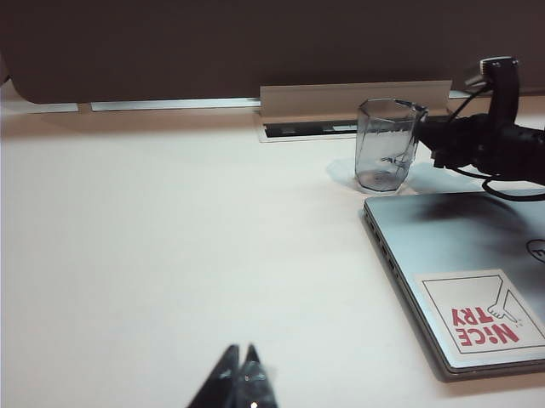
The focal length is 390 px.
Question: Going to the cup after the round Dell logo, would the gripper head right or left?
Answer: left

Question: If you listed the objects in the order a Hebrew reader scans a line, which comes first, the cup or the round Dell logo?
Answer: the round Dell logo

Question: If the image were rotated by two quarter turns, would the laptop sit on the right or left?
Answer: left

Question: If I flick the laptop sideways toward whichever left-or-right border of the image is farthest, does it go left or right?
Answer: left

